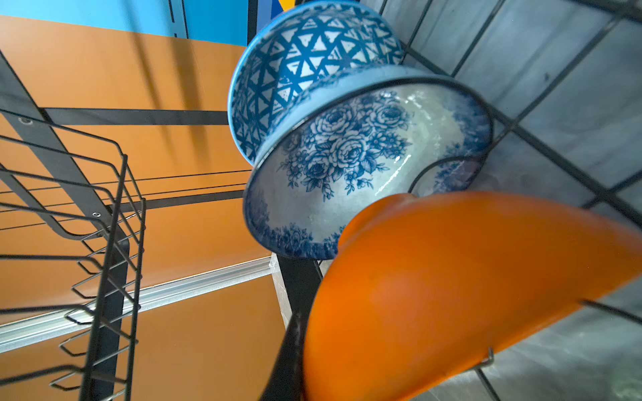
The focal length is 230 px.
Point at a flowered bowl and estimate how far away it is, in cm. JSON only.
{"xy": [380, 120], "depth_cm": 13.1}
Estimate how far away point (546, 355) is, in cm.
10.7
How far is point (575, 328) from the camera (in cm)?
9.7
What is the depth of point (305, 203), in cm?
15.4
